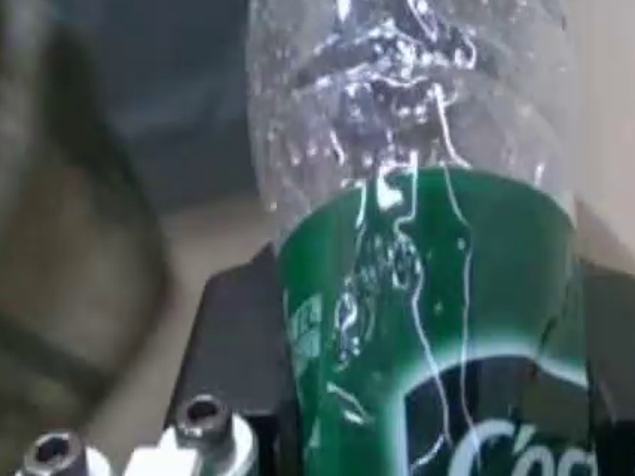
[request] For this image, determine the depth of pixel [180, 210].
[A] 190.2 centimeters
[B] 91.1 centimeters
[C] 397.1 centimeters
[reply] B
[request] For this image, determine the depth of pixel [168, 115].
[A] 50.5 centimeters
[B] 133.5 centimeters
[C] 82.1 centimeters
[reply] C
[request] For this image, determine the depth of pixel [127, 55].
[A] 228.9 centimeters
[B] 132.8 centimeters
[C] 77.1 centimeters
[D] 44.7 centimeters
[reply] C
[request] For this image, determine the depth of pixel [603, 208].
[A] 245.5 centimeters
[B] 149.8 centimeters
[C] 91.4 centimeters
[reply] C
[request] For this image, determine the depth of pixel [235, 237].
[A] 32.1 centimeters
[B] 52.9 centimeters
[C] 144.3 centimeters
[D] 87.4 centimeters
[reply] D
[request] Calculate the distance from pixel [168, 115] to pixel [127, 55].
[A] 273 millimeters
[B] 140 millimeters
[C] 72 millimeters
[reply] C
